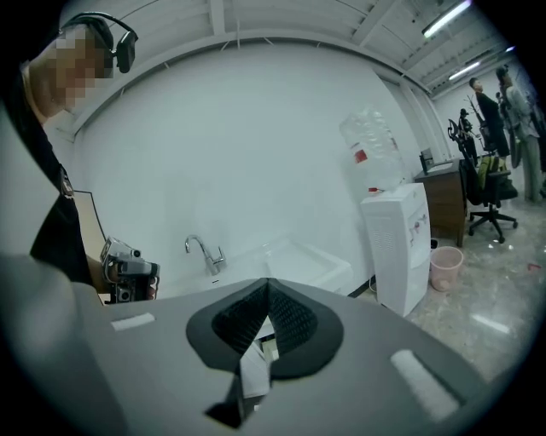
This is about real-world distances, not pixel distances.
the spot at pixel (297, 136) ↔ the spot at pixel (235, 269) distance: 37.8 inches
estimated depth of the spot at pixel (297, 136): 32.3 inches
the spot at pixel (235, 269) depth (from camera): 27.4 inches
